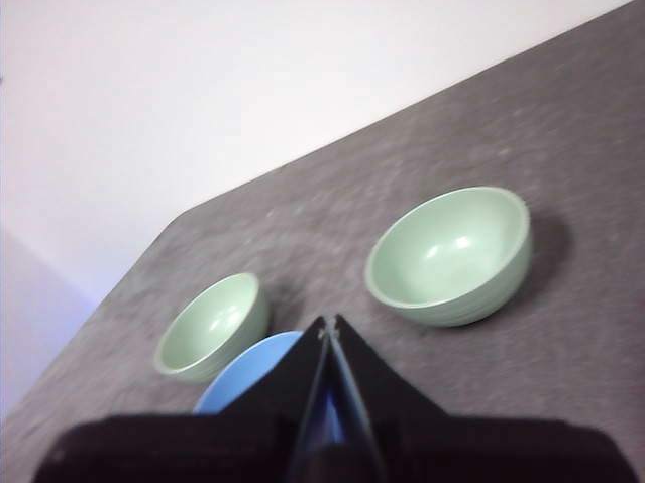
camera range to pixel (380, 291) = 14.5 inches
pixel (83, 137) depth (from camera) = 41.7 inches
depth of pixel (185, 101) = 36.2 inches
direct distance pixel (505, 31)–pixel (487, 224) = 17.0 inches
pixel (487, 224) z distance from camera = 15.3 inches
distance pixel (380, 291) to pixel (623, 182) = 8.7 inches
